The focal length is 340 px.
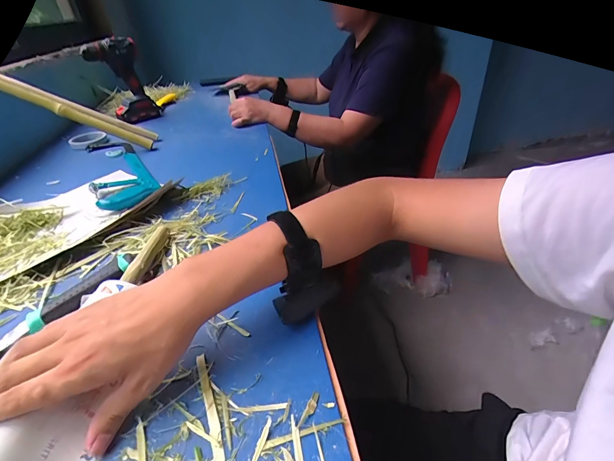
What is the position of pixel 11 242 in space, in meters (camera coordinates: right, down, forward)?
(-0.437, 0.018, 0.499)

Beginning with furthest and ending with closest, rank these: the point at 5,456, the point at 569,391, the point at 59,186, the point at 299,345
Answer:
the point at 569,391 > the point at 59,186 > the point at 299,345 > the point at 5,456

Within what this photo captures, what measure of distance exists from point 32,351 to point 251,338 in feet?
0.592

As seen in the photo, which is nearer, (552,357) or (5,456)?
(5,456)

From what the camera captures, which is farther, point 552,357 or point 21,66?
point 552,357

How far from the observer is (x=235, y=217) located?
546 mm

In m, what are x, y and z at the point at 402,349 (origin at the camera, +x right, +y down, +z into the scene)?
(0.376, 0.468, 1.333)

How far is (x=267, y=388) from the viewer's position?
11.90 inches

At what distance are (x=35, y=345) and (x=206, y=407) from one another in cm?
14.5

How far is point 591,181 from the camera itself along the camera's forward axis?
0.239 metres

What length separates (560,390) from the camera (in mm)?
1172

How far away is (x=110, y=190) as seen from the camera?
0.630m

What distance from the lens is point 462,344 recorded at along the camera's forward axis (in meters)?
1.291

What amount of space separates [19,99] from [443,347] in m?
1.472

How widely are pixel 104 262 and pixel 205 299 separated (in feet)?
0.854

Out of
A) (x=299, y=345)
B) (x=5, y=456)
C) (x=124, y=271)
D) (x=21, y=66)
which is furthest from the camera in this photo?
(x=21, y=66)

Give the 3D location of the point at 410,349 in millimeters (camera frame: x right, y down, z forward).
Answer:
(410, 467, 1333)

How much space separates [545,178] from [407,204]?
122 millimetres

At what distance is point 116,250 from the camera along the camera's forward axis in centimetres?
48.2

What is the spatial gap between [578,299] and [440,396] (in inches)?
44.80

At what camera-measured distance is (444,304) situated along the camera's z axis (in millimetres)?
1379

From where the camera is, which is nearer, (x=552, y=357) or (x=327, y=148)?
(x=327, y=148)

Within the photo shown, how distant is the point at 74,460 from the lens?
256mm
